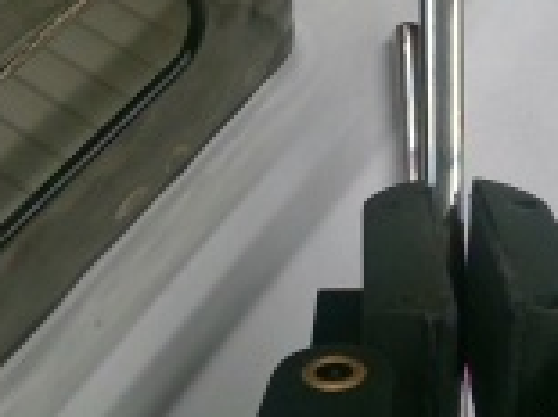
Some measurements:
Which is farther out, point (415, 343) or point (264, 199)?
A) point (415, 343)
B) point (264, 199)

B

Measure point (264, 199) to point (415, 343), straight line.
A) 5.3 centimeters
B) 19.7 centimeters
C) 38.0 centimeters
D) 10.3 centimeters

D

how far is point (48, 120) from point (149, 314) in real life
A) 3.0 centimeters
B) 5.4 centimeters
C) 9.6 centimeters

B

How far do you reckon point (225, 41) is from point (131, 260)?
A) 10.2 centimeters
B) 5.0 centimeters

B

